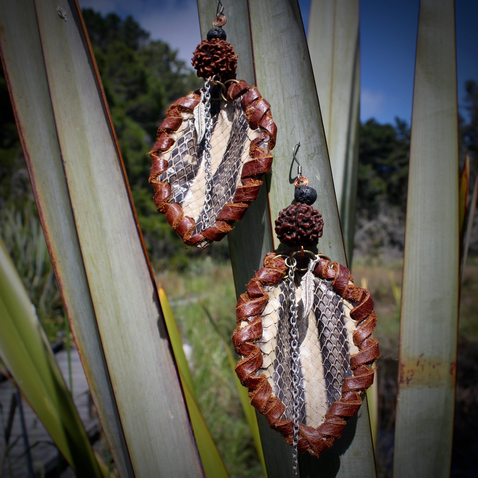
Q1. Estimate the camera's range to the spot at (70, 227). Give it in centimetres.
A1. Roughly 16.7 cm.

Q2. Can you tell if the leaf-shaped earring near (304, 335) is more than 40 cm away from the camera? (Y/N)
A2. N

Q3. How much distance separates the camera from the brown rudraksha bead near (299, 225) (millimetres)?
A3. Approximately 157 mm.

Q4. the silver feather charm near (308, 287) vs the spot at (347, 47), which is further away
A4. Looks like the spot at (347, 47).

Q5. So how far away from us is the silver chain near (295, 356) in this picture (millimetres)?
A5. 166 mm or so.

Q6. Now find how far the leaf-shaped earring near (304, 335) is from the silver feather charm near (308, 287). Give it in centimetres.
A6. Around 2.3 cm.

